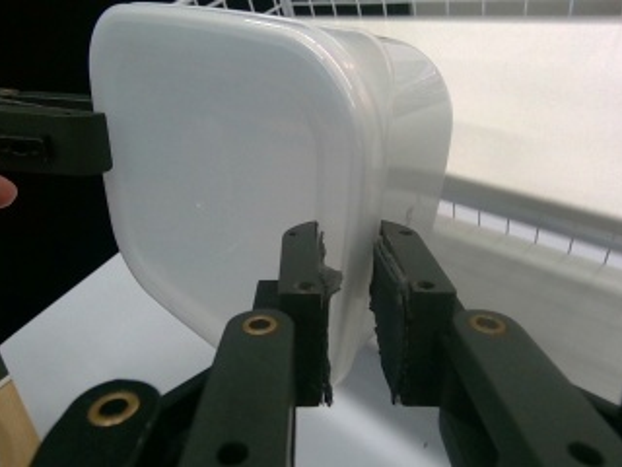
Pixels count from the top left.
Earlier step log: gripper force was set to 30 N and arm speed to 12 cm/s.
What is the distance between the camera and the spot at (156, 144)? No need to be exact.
6 in
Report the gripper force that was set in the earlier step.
The gripper force was set to 30 N.
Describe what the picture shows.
Dark gripper jaws are at the edge of a translucent white plastic container with rounded corners, with another dark gripper-like part touching its left side and a white surface below.
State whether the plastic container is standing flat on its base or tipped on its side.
The plastic container is tipped on its side.
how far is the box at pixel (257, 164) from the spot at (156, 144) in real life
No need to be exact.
2 in
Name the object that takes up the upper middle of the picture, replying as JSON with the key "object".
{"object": "plastic container"}
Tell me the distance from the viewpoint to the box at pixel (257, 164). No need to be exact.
5 in
